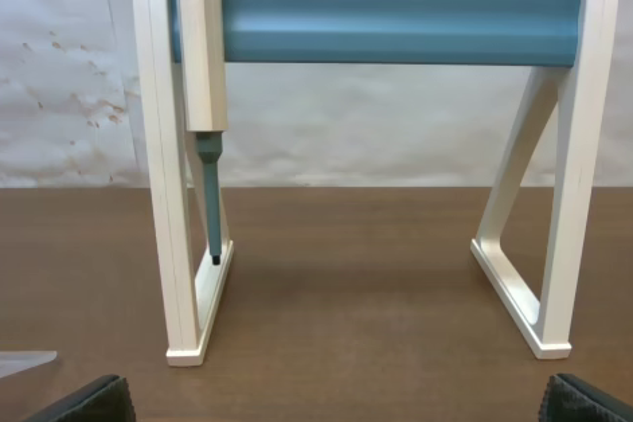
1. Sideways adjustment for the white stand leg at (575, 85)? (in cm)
15.4 cm right
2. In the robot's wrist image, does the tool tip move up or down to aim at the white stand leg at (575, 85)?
up
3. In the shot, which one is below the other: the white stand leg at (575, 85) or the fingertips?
the fingertips
